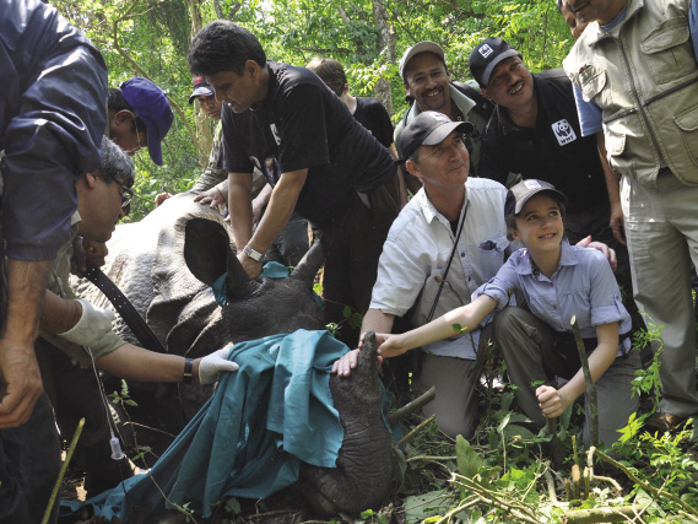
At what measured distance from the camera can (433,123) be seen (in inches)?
177

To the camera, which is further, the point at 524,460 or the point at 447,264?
the point at 447,264

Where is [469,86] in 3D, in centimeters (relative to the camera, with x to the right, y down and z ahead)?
(94, -137, 573)

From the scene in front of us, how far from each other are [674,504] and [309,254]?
292 cm

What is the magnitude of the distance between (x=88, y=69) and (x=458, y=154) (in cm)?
233

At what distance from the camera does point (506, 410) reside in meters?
3.94

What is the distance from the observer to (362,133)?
523 cm

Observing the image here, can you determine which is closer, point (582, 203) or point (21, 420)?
point (21, 420)

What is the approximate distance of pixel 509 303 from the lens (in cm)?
429

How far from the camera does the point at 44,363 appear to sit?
3767 millimetres

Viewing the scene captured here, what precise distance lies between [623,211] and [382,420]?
1.96 m

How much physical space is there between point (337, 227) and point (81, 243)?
1839 mm

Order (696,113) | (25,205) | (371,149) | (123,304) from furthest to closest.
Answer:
(371,149) > (123,304) > (696,113) > (25,205)

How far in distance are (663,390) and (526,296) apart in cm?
94

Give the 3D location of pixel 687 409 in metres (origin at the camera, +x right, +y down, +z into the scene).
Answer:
(1.91, 0.83, 4.12)

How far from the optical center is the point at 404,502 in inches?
136

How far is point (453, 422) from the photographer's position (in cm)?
422

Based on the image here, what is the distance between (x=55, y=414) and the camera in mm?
4112

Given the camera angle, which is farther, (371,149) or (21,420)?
(371,149)

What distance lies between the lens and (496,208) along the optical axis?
4.62m

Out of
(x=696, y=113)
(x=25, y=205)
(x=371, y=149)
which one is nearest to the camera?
(x=25, y=205)

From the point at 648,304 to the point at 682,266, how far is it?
28cm

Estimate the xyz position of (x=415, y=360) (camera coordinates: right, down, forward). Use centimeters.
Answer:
(43, 63, 474)
